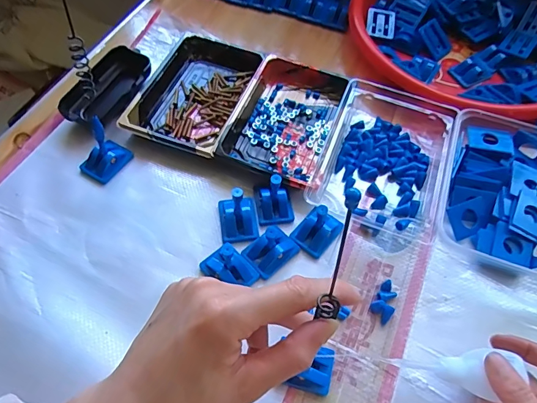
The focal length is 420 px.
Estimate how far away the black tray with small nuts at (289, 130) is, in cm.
44.4
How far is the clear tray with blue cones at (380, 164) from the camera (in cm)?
42.2
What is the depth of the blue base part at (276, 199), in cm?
38.5
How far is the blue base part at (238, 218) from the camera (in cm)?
37.5
